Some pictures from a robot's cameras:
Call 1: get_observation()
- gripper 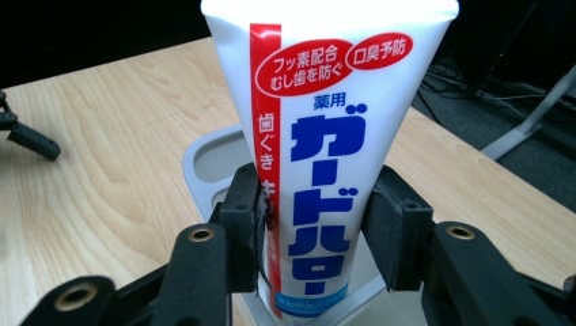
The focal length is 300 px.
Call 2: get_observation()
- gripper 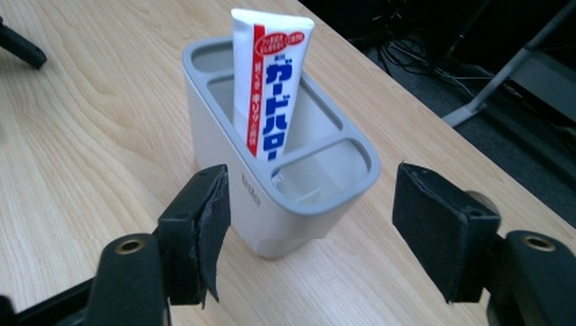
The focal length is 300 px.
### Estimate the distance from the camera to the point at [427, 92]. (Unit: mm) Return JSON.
{"answer_mm": 1616}

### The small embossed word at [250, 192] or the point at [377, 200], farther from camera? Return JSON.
{"answer": "point at [377, 200]"}

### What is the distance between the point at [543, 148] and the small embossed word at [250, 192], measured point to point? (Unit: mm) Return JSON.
{"answer_mm": 1929}

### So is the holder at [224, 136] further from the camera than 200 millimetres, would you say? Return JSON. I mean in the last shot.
{"answer": false}

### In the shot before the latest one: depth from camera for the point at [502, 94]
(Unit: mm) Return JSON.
{"answer_mm": 1633}

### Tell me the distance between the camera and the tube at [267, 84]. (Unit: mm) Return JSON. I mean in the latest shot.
{"answer_mm": 183}

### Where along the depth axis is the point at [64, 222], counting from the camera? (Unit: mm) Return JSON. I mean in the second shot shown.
{"answer_mm": 230}

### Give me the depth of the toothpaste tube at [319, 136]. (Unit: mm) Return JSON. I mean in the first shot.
{"answer_mm": 69}

